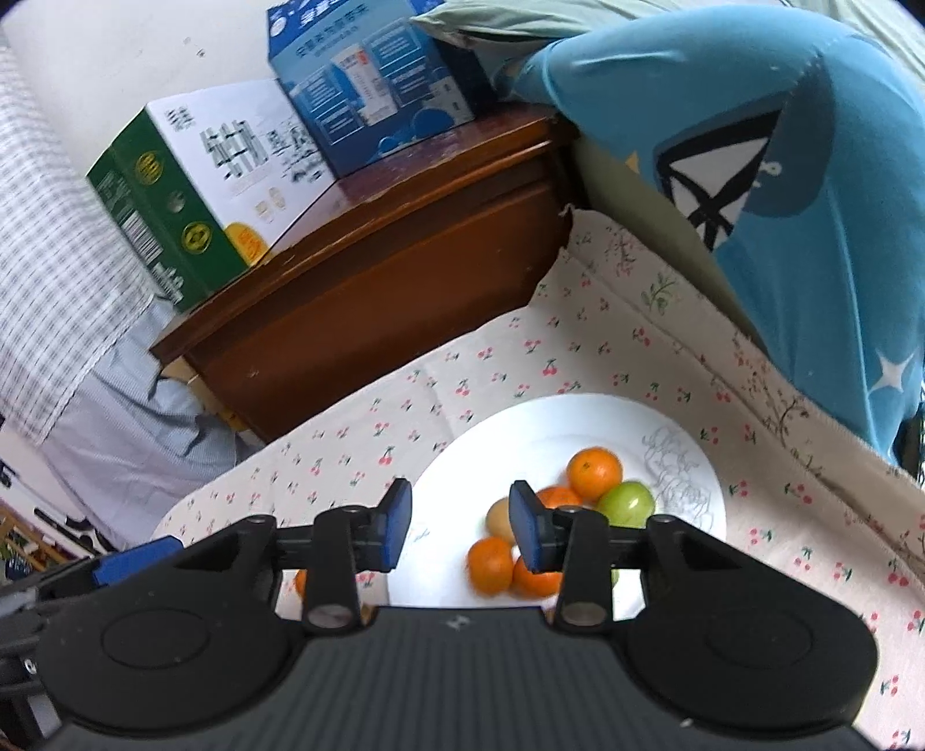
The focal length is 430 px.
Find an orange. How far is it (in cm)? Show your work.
Pixel: (596, 474)
Edge pixels: (570, 490), (615, 454)
Size in pixels = √((615 - 570)² + (490 - 454)²) = 58 px
Physical size ≈ 3.3 cm
Depth = focal length × physical size / size in pixels = 430 × 3.3 / 58 = 24.5 cm
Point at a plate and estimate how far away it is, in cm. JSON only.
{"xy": [463, 463], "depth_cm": 30.3}
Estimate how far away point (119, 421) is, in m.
0.529
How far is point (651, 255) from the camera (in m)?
0.254
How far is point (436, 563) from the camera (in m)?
0.258
